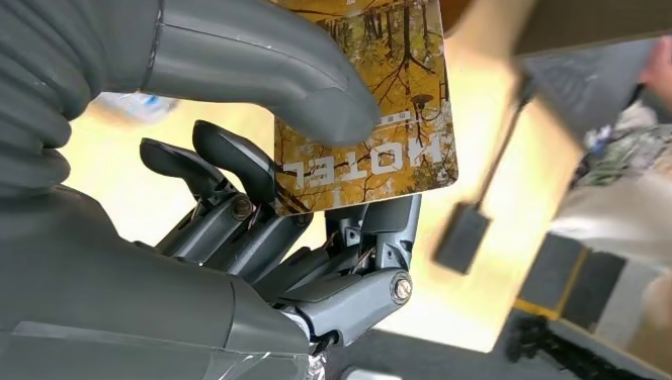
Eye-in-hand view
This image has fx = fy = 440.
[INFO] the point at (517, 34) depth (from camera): 16.4 inches.
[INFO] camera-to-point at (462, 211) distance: 17.6 inches.
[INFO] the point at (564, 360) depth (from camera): 71.7 inches.
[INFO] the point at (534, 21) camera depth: 16.3 inches.
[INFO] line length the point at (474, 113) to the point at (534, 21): 4.3 inches.
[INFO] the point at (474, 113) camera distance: 16.5 inches.
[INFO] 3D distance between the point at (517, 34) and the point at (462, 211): 7.3 inches.
